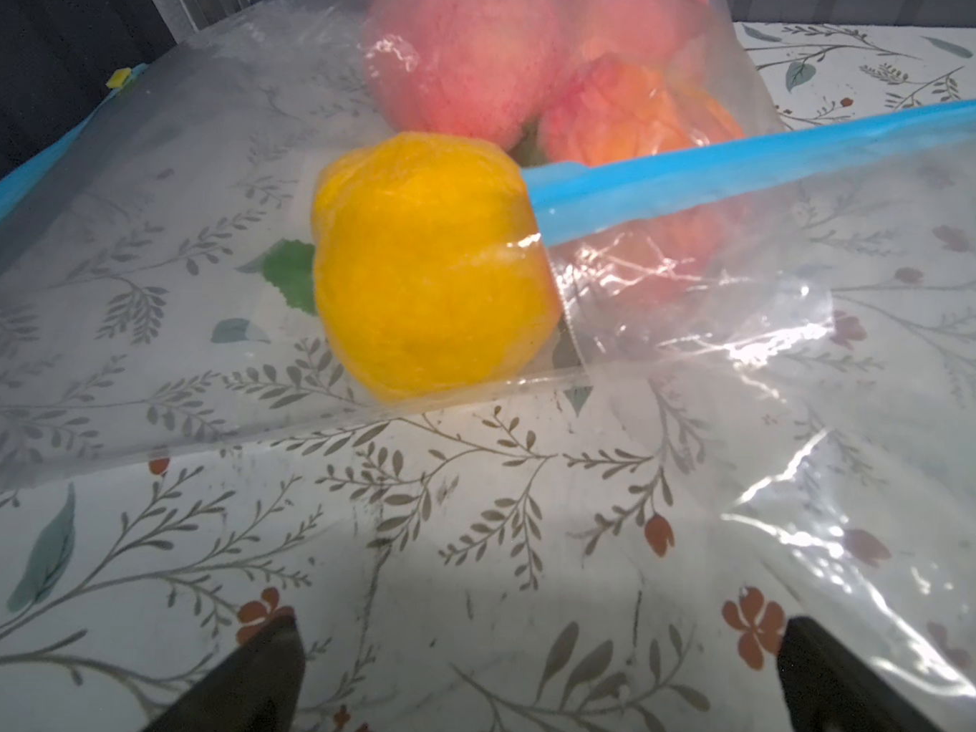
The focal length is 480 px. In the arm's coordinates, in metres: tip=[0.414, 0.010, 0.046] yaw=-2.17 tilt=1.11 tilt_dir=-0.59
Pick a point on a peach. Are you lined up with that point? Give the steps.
Peach: pixel (462, 29)
Where the gripper would land if it went straight down: (547, 664)
Offset right in the image ≈ -0.024 m
Offset up in the image ≈ 0.145 m
Image right, in the arm's axes = (cos(yaw), sin(yaw)) = (cos(-2.17), sin(-2.17)) = (-0.564, -0.826)
Image up, in the arm's axes = (-sin(yaw), cos(yaw)) = (0.826, -0.564)
Move = offset right · image right + offset up · image up = -0.024 · (-0.564, -0.826) + 0.145 · (0.826, -0.564) = (0.133, -0.062) m
Goal = tip + move = (0.414, 0.010) + (0.133, -0.062) = (0.547, -0.052) m
Distance to move = √(0.133² + (-0.062)²) = 0.147 m
Lined up (within 0.02 m)? 0.147 ≥ 0.02, so no
